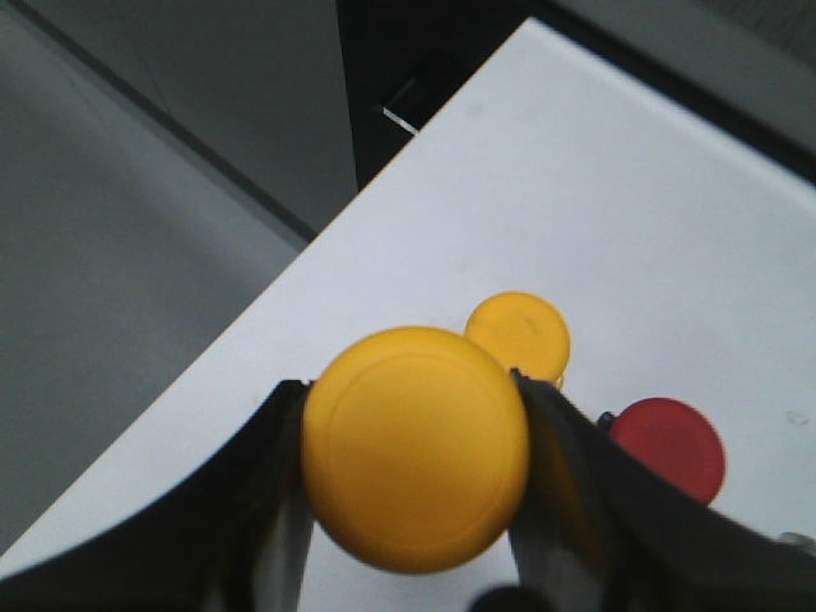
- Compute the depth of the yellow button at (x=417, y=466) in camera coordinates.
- 0.102 meters
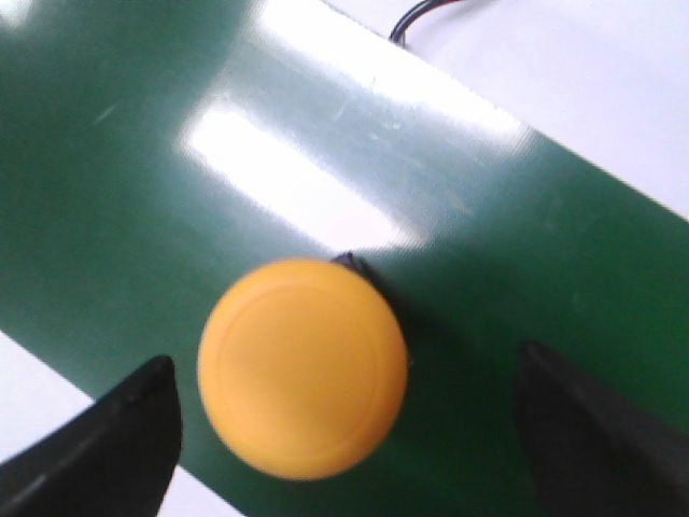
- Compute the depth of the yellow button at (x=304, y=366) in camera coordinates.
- 0.099 meters
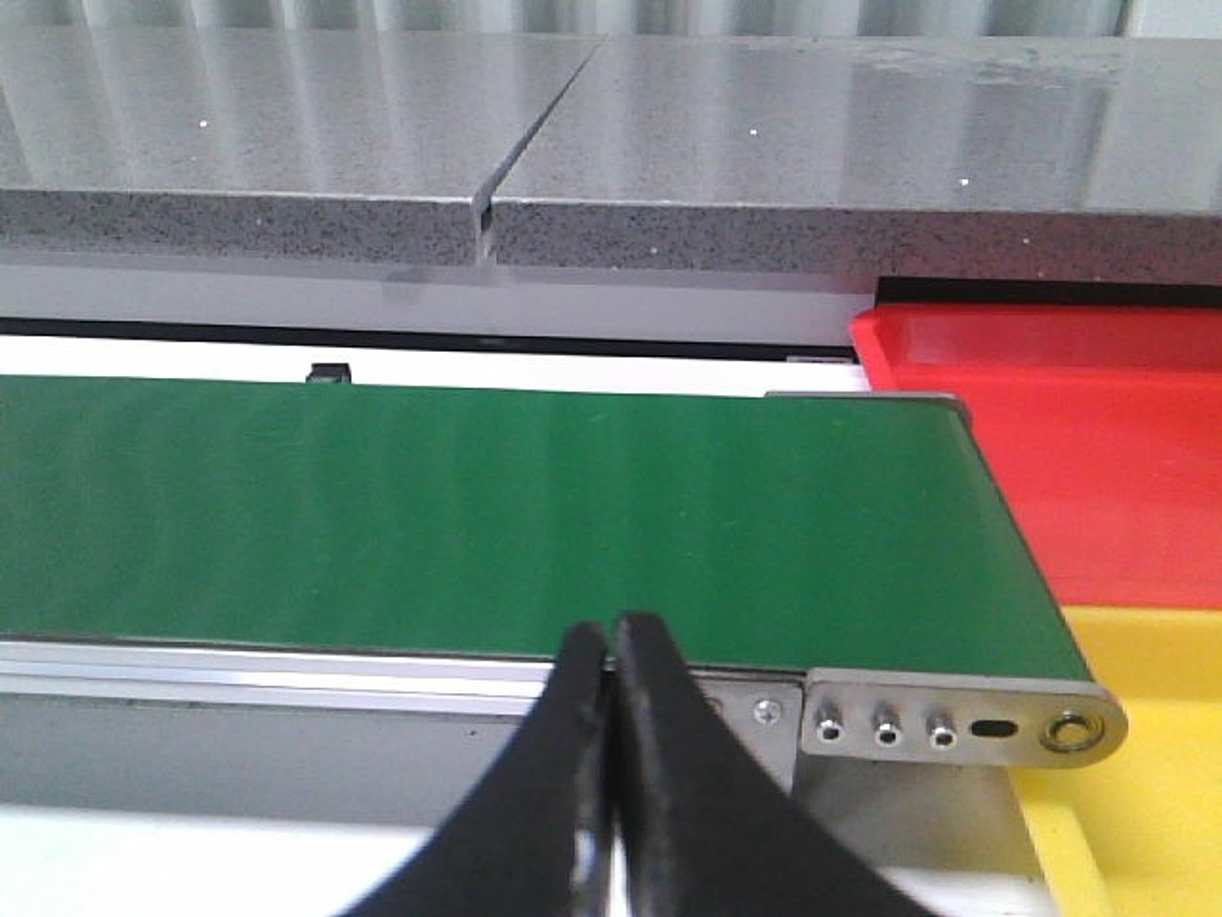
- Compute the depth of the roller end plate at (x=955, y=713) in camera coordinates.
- 0.242 meters
